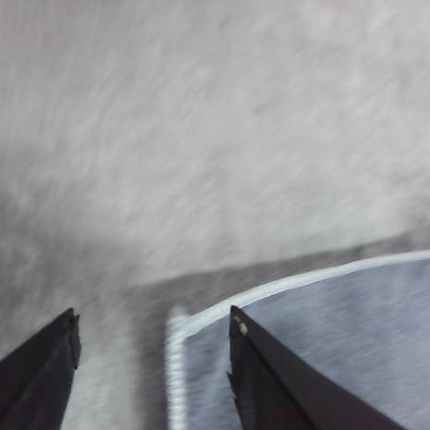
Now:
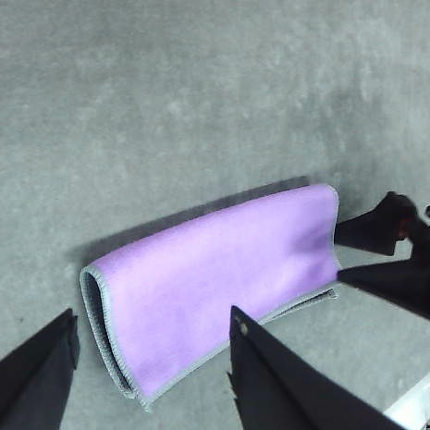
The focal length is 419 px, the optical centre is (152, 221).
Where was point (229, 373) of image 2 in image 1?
on the gripper
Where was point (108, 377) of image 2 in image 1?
out of view
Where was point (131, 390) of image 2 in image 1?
out of view
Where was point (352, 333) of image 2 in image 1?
out of view
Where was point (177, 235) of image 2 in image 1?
out of view
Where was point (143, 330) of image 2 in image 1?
out of view
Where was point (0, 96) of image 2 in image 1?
hidden
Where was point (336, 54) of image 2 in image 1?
out of view
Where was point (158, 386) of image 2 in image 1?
out of view
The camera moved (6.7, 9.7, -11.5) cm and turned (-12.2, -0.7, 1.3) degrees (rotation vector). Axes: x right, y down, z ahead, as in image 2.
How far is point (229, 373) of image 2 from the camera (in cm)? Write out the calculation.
In image 1: it moves with the camera, so can't triangulate
Depth by eye ~ 37.4 cm
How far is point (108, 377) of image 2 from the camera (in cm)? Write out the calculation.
In image 1: out of view, so can't triangulate
Depth by eye ~ 31.0 cm
